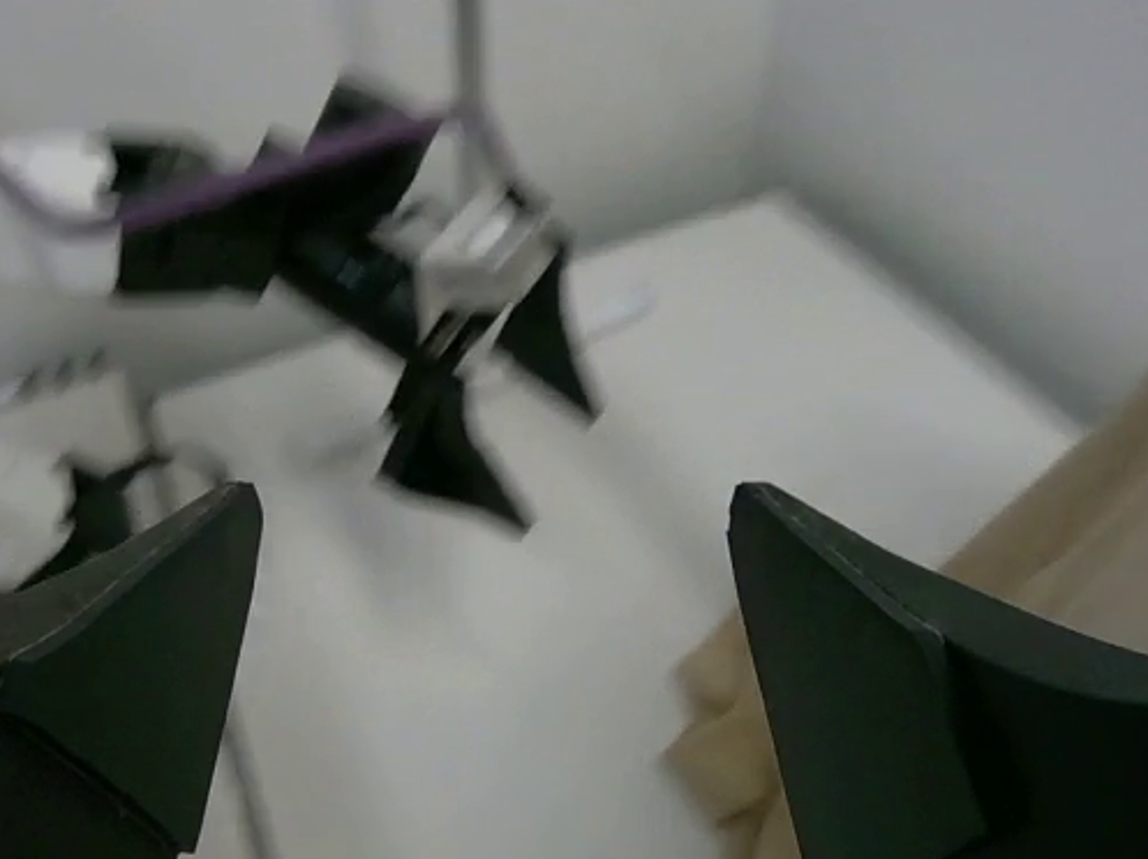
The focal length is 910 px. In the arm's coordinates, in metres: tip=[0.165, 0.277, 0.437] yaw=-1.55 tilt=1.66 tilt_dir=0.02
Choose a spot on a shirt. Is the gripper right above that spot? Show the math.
Shirt: at (1119, 569)
Spot straight below the gripper: below the picture
Offset right in the picture: about 0.222 m
Offset up in the picture: about 0.096 m
Picture right, in the arm's axes = (cos(yaw), sin(yaw)) = (cos(-1.55), sin(-1.55)) = (0.021, -1.000)
Picture up, in the arm's axes = (-sin(yaw), cos(yaw)) = (1.000, 0.021)
Move = offset right * picture right + offset up * picture up = 0.222 * (0.021, -1.000) + 0.096 * (1.000, 0.021) = (0.101, -0.220) m
Goal = tip + move = (0.165, 0.277) + (0.101, -0.220) = (0.266, 0.057) m
Length of the move = sqrt(0.101^2 + (-0.220)^2) = 0.242 m
Lined up (within 0.02 m)? 0.242 >= 0.02, so no
